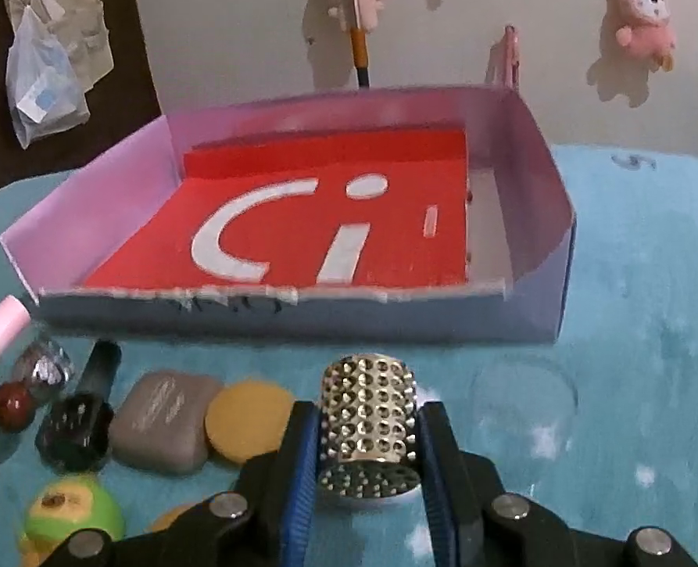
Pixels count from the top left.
the spot at pixel column 307, row 319 to the red ball at column 10, row 406 dist	16 cm
pixel of the black polish bottle	column 84, row 418
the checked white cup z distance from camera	not in this picture
